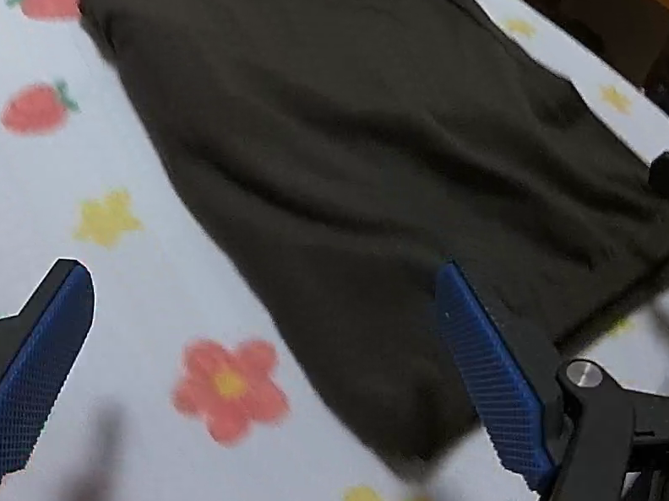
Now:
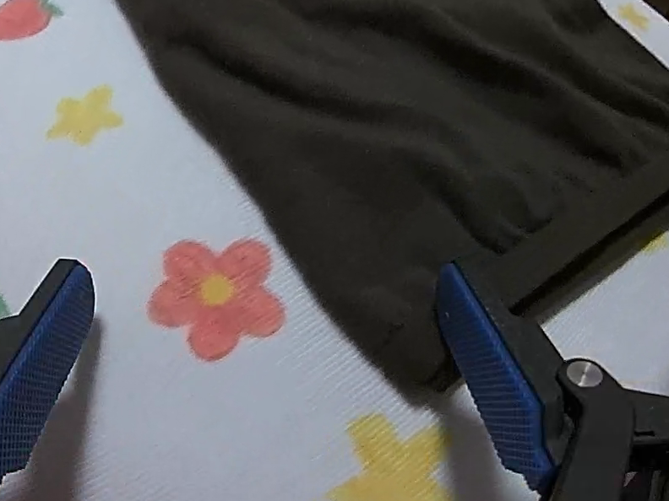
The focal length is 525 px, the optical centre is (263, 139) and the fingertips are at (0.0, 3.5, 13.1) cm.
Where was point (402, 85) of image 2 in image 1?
[396, 197]
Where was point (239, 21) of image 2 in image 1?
[248, 131]
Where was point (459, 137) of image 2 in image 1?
[447, 244]
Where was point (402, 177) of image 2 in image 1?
[396, 281]
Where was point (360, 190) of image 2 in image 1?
[357, 298]
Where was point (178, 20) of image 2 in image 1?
[191, 129]
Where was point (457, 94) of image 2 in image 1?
[446, 203]
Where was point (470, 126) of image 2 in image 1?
[455, 234]
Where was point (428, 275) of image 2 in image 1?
[418, 365]
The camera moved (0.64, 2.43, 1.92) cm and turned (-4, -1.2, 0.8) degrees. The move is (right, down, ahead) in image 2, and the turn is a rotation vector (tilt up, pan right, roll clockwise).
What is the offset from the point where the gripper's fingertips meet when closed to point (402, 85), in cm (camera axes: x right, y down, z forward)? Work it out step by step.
Same point in image 1: (396, 197)
Lens distortion: small
With the camera's turn undone = (396, 197) rotated by (4, 1.2, -0.8) degrees = (408, 158)
Disparity in y = 158 - 85 = 73 px
Pixels from centre = 158 - 139 = 19 px
Depth = (focal length · move down - pixels from centre · move ahead) / disparity = (525 · 2.43 - 19 · 1.92) / 73 = (1275.75 - 36.48) / 73 = 1239.27 / 73 = 17.0 cm
Right of the camera = (x - centre x) · depth / focal length = (402 - 263) · 17.0 / 525 = 4.5 cm
Down from the camera = (y - centre y) · depth / focal length = (85 - 139) · 17.0 / 525 = -1.7 cm
From the fingertips = (right, down, depth) - fingertips = (4.5, -1.7, 17.0) - (0.0, 3.5, 13.1) = (4.5, -5.2, 3.9) cm
If I closed now, would that point be between the fingertips? no
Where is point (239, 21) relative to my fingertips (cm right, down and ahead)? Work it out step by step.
Same point in image 1: (248, 131)
Lens distortion: small
With the camera's turn undone = (248, 131) rotated by (4, 1.2, -0.8) degrees = (259, 94)
Disparity in y = 94 - 21 = 73 px
Pixels from centre = 94 - 139 = -45 px
Depth = (focal length · move down - pixels from centre · move ahead) / disparity = (525 · 2.43 - (-45) · 1.92) / 73 = (1275.75 - (-86.4)) / 73 = 1362.15 / 73 = 18.7 cm
Right of the camera = (x - centre x) · depth / focal length = (239 - 263) · 18.7 / 525 = -0.9 cm
Down from the camera = (y - centre y) · depth / focal length = (21 - 139) · 18.7 / 525 = -4.2 cm
From the fingertips = (right, down, depth) - fingertips = (-0.9, -4.2, 18.7) - (0.0, 3.5, 13.1) = (-0.9, -7.7, 5.6) cm
If I closed now, would that point be between the fingertips? no
